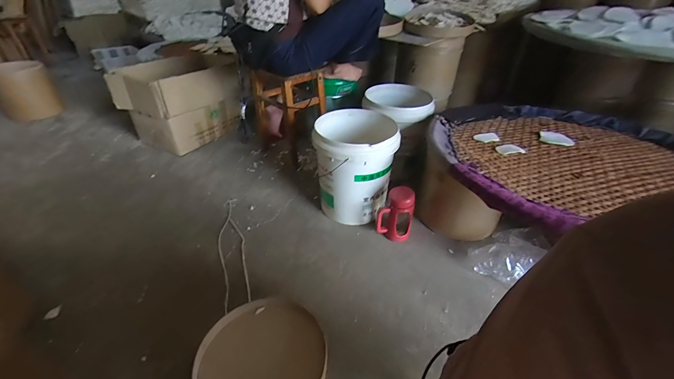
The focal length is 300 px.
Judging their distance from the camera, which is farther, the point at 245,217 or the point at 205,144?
the point at 205,144

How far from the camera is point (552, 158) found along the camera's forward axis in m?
0.887

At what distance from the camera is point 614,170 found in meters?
0.821

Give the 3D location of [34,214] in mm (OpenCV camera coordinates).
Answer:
(-1192, 97, 1191)

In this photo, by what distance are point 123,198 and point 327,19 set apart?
1.106 meters

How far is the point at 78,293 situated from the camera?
883 mm

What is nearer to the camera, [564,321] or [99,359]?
[564,321]

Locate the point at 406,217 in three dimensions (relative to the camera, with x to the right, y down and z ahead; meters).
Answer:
(0.241, 0.098, 1.042)

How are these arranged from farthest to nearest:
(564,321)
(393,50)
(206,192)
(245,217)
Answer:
(393,50) > (206,192) > (245,217) > (564,321)

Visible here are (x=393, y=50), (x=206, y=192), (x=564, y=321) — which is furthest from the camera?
(x=393, y=50)

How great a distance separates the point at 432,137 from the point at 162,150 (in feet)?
4.385

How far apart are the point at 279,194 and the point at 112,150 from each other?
0.977m

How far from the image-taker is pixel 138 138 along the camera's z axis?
1649 millimetres

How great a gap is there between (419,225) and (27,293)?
4.132 ft

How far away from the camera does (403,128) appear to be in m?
1.199

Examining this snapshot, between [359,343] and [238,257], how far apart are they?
48.6 centimetres

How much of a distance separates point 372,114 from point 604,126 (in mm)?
822

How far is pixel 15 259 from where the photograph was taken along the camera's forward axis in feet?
3.362

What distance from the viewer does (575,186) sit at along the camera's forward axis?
0.768 m

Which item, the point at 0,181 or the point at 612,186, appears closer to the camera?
the point at 612,186

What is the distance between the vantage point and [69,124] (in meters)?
1.776

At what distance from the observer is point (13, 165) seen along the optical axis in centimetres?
141.8

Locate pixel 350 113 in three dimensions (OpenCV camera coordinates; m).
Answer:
(0.050, -0.280, 1.113)
